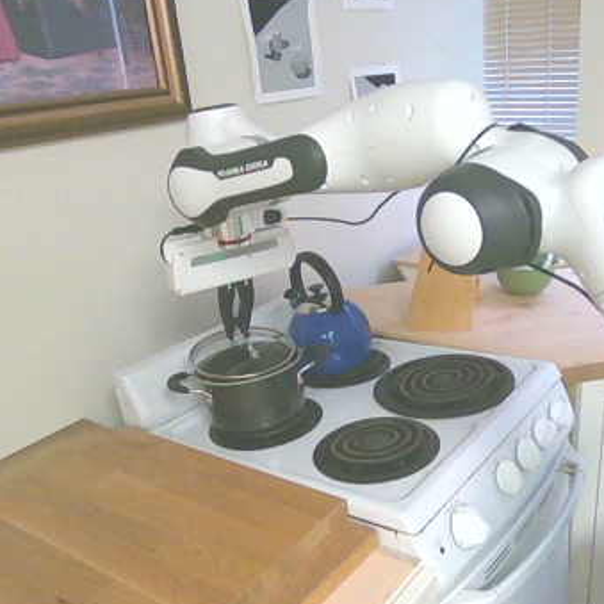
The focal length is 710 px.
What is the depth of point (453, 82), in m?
0.69
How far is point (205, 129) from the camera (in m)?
0.94
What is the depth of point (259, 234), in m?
1.05
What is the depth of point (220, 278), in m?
1.06
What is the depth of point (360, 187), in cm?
78.4
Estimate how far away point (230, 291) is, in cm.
108.5
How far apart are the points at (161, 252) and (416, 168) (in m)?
0.45
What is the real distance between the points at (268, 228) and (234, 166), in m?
0.25
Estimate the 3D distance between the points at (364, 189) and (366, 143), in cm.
6.1
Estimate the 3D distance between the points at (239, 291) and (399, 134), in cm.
46.4
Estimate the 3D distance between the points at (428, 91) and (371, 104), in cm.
7.2
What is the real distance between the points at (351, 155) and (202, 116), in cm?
29.3
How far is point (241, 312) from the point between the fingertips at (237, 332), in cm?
4.0
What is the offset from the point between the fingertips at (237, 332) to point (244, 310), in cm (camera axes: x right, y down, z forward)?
1.5, -3.3, -2.2
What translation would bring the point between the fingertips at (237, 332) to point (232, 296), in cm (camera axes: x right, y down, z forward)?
0.0, -5.3, -4.4
